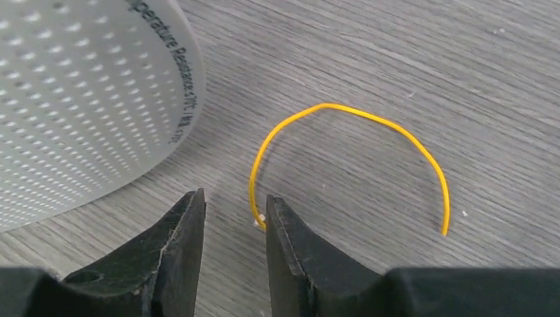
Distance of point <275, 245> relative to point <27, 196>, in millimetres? Around 89 millimetres.
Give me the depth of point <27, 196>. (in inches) 5.2 inches from the camera.
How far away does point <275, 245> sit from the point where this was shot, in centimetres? About 10.5 centimetres.
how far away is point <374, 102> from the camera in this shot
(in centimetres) It's about 18.1 centimetres away.
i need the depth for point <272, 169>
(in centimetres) The camera is 17.5 centimetres from point <272, 169>.
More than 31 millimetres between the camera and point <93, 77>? yes
